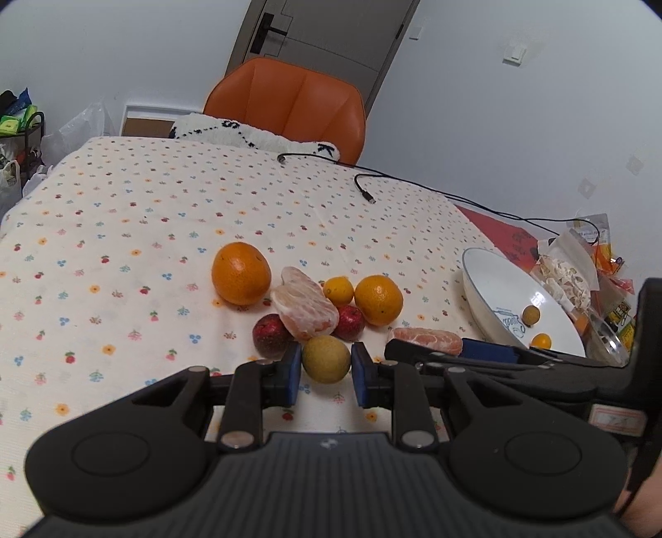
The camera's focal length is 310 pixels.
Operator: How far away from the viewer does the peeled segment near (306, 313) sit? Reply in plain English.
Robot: The camera sees the peeled segment near (306, 313) at a depth of 162 millimeters.
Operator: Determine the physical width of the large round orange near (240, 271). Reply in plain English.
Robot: The large round orange near (240, 271) is approximately 40 millimeters in width.
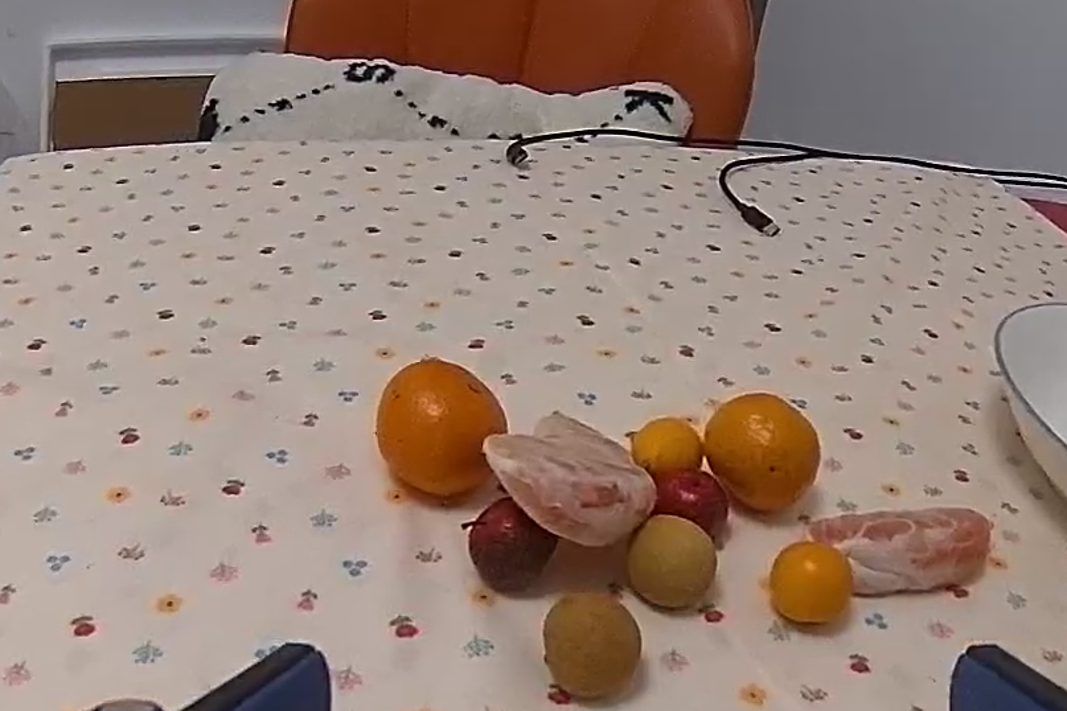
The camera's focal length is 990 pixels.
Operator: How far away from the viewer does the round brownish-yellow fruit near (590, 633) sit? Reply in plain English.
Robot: The camera sees the round brownish-yellow fruit near (590, 633) at a depth of 241 millimeters.
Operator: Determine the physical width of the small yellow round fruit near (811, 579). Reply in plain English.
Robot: The small yellow round fruit near (811, 579) is approximately 24 millimeters in width.
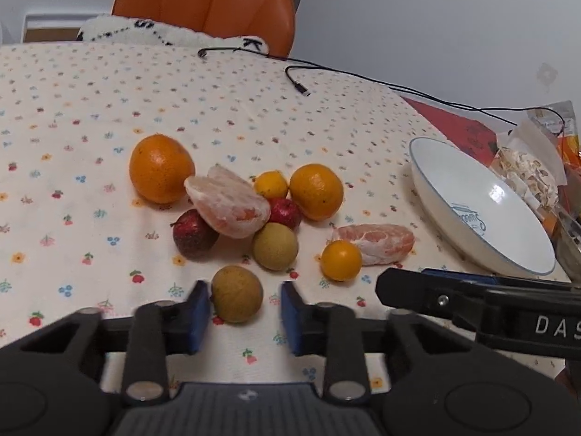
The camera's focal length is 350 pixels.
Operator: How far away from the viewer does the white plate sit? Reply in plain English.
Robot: The camera sees the white plate at a depth of 326 millimeters.
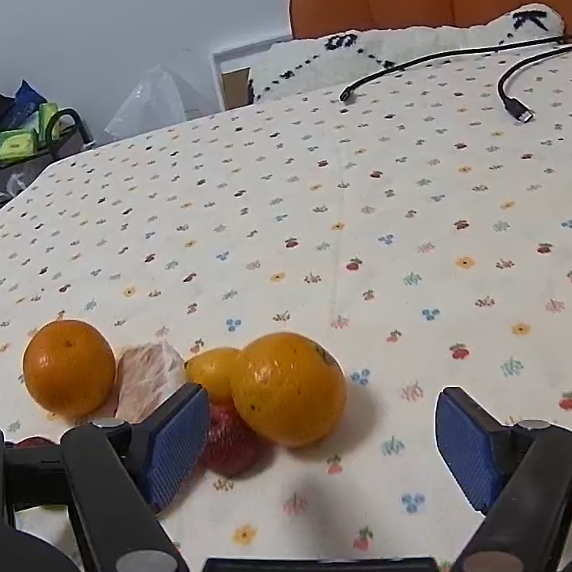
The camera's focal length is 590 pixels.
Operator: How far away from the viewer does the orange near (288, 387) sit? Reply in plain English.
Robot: The camera sees the orange near (288, 387) at a depth of 181 millimeters.
